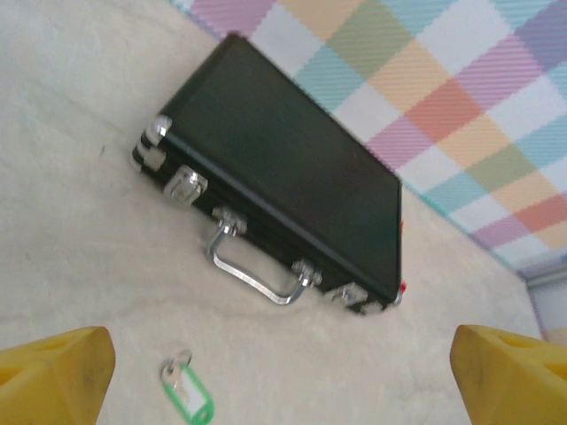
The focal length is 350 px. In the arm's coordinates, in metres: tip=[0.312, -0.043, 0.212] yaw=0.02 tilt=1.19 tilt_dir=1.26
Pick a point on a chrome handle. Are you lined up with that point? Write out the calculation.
Chrome handle: pixel (231, 223)
Where the gripper would land if lowered vertically: (88, 411)
Offset right in the image ≈ 0.068 m
Offset up in the image ≈ 0.149 m
Image right, in the arm's axes = (cos(yaw), sin(yaw)) = (cos(0.02), sin(0.02)) = (1.000, 0.020)
Image up, in the arm's axes = (-sin(yaw), cos(yaw)) = (-0.020, 1.000)
Move = offset right · image right + offset up · image up = 0.068 · (1.000, 0.020) + 0.149 · (-0.020, 1.000) = (0.065, 0.150) m
Target = tip + move = (0.312, -0.043) + (0.065, 0.150) = (0.377, 0.107) m
Length of the move = √(0.065² + 0.150²) = 0.163 m
Lined up (within 0.02 m)? 0.163 ≥ 0.02, so no
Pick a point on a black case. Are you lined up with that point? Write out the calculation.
Black case: pixel (241, 148)
Where the gripper would land if lowered vertically: (88, 411)
Offset right in the image ≈ 0.051 m
Offset up in the image ≈ 0.204 m
Image right, in the arm's axes = (cos(yaw), sin(yaw)) = (cos(0.02), sin(0.02)) = (1.000, 0.020)
Image up, in the arm's axes = (-sin(yaw), cos(yaw)) = (-0.020, 1.000)
Move = offset right · image right + offset up · image up = 0.051 · (1.000, 0.020) + 0.204 · (-0.020, 1.000) = (0.047, 0.205) m
Target = tip + move = (0.312, -0.043) + (0.047, 0.205) = (0.359, 0.162) m
Length of the move = √(0.047² + 0.205²) = 0.210 m
Lined up (within 0.02 m)? 0.210 ≥ 0.02, so no
